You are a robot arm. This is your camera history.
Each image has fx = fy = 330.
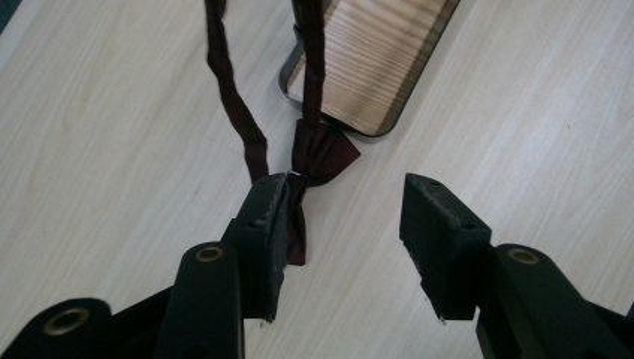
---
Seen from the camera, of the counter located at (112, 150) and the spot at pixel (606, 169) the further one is the counter located at (112, 150).
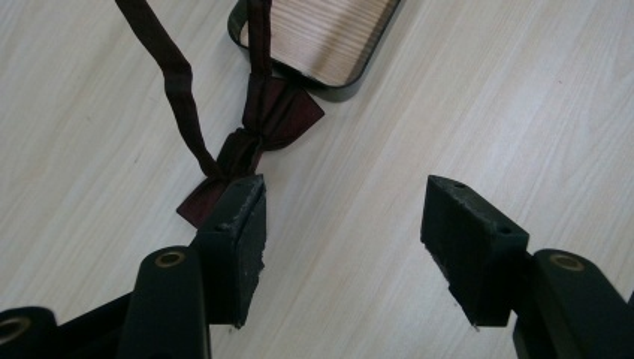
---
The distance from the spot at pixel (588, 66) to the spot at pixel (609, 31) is 3.0 centimeters.
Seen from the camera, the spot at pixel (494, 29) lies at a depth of 23.5 centimeters.
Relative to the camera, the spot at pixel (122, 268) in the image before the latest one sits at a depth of 28.5 centimeters.
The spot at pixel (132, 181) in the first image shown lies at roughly 28.9 centimeters from the camera.
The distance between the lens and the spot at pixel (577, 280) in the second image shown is 6.1 centimeters.
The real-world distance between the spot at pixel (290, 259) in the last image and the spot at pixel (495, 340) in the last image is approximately 14.7 centimeters.
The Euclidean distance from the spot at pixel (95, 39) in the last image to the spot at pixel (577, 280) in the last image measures 32.3 centimeters.
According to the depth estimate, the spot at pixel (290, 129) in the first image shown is 27.8 centimeters from the camera.
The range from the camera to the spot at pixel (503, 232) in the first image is 25.8 centimeters.
